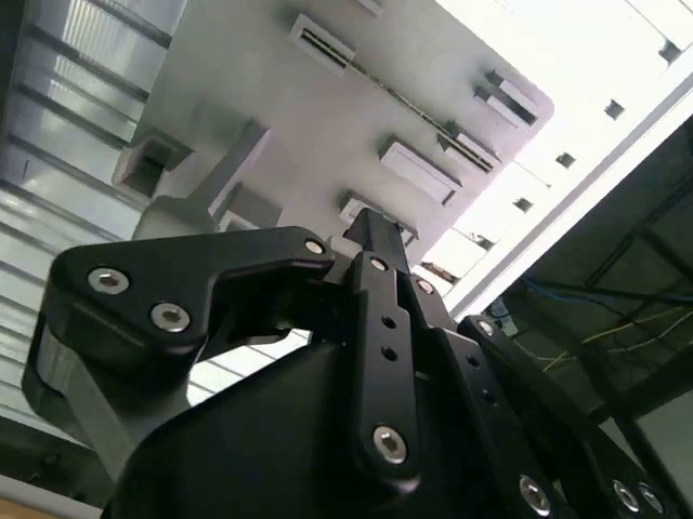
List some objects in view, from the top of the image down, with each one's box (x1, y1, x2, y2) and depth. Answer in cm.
- gray plastic part: [288, 14, 355, 76]; 22.5 cm
- thin metal rod: [26, 24, 149, 104]; 25.9 cm
- thin metal rod: [24, 64, 138, 125]; 27.5 cm
- thin metal rod: [15, 84, 129, 150]; 29.3 cm
- thin metal rod: [8, 134, 144, 211]; 30.1 cm
- thin metal rod: [0, 179, 122, 242]; 32.0 cm
- gray plastic part: [226, 184, 282, 228]; 28.5 cm
- thin metal rod: [0, 222, 62, 256]; 34.0 cm
- thin metal rod: [531, 279, 693, 307]; 124.0 cm

